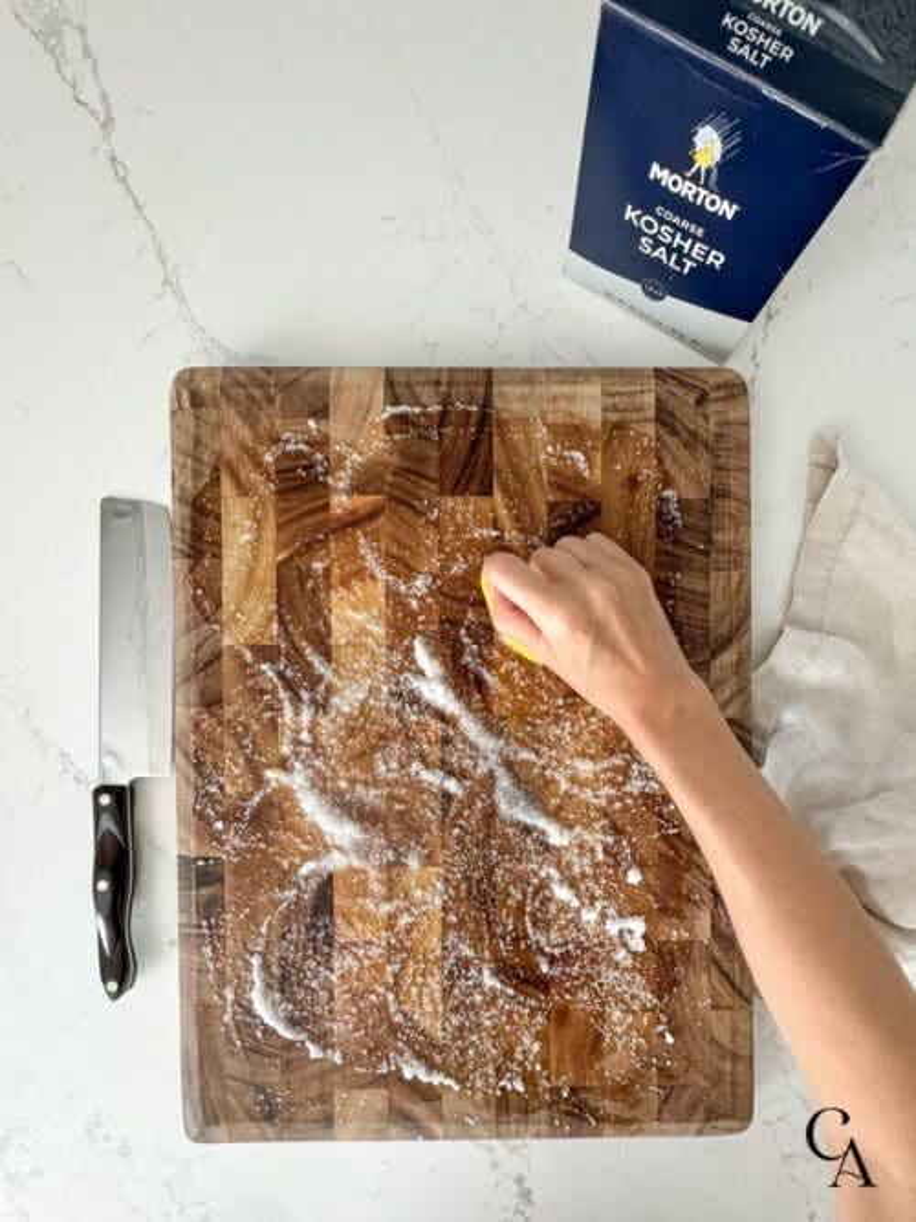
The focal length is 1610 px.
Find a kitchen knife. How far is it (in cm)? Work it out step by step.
Pixel: (129, 713)
Edges: (114, 999), (140, 501)
Size in pixels = √((140 − 114)² + (999 − 501)²) = 499 px
Physical size ≈ 32.7 cm
Depth = focal length × physical size ÷ size in pixels = 1610 × 32.7 ÷ 499 = 105.5 cm
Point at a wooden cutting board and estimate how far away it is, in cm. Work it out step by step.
Pixel: (442, 759)
Edges: (425, 374), (464, 1133)
Size in pixels = √((464 − 425)² + (1133 − 374)²) = 760 px
Physical size ≈ 49.7 cm
Depth = focal length × physical size ÷ size in pixels = 1610 × 49.7 ÷ 760 = 105.3 cm
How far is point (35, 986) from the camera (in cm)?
109.9
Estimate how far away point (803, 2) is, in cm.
83.5
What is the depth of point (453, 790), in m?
1.055
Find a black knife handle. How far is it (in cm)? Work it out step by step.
Pixel: (114, 885)
Edges: (112, 785), (116, 999)
Size in pixels = √((116 − 112)² + (999 − 785)²) = 214 px
Physical size ≈ 14.1 cm
Depth = focal length × physical size ÷ size in pixels = 1610 × 14.1 ÷ 214 = 106.1 cm
